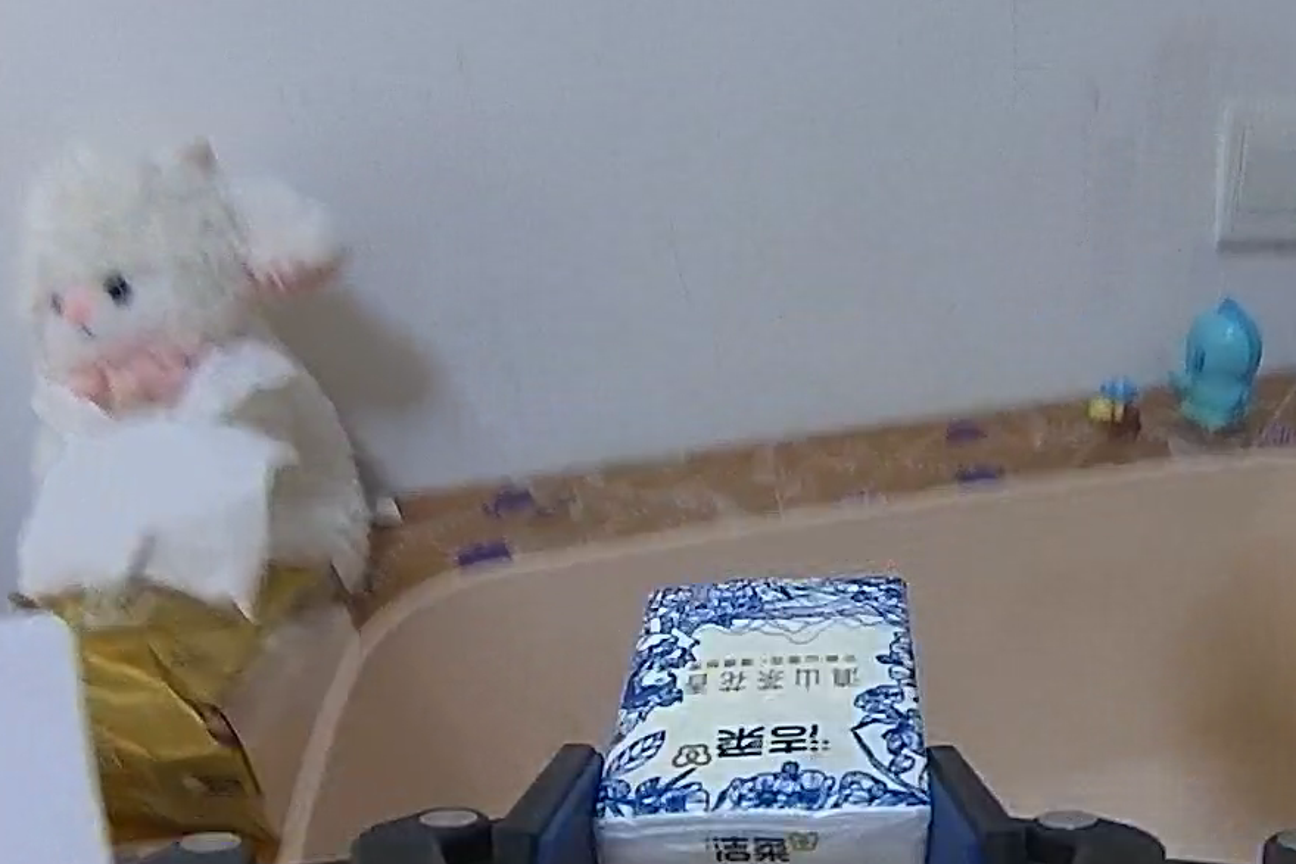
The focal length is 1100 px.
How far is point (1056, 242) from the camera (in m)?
0.605
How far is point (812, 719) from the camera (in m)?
0.141
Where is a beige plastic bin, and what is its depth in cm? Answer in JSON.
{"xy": [1189, 646], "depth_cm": 33.7}
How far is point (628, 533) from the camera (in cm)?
54.0
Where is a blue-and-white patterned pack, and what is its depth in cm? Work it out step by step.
Pixel: (763, 766)
Opposite edges: (611, 747), (922, 741)
Size in the image = sqrt((922 - 611)^2 + (747 - 741)^2) = 311 px
Real size: about 4.0 cm
Depth = focal length * real size / size in the image = 1100 * 4.0 / 311 = 14.1 cm
